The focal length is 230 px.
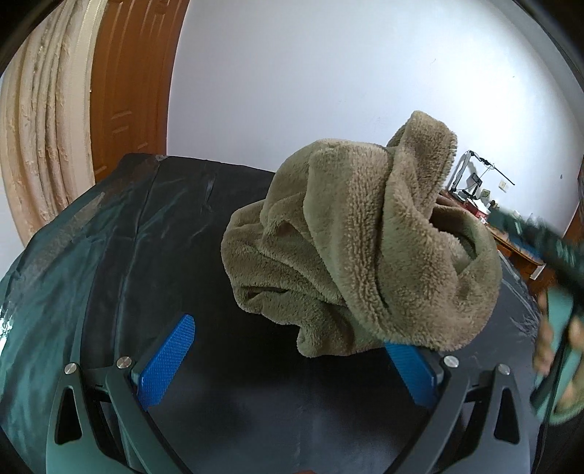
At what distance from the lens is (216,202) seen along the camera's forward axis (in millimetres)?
352

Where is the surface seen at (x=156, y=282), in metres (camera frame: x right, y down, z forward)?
(-0.163, 0.044, 0.232)

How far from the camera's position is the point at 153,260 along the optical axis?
25.2 cm

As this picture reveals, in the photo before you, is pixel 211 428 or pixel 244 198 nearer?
pixel 211 428

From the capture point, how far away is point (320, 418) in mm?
165

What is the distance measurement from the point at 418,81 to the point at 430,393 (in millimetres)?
1267

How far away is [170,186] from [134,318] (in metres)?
0.26

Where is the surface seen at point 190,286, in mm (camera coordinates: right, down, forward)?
(-118, 48, 242)

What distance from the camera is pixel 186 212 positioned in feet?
1.07

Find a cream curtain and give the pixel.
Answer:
[39,138]

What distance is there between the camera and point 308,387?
0.619 feet

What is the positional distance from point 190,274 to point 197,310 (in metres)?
0.05

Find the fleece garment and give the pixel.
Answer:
(350, 248)

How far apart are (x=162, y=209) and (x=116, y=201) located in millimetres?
109

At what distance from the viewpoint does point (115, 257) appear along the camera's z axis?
0.23 metres

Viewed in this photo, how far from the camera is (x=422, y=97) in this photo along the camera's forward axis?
802 millimetres

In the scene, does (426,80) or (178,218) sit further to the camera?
(426,80)

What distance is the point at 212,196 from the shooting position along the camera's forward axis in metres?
0.36

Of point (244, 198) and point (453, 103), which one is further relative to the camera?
point (453, 103)
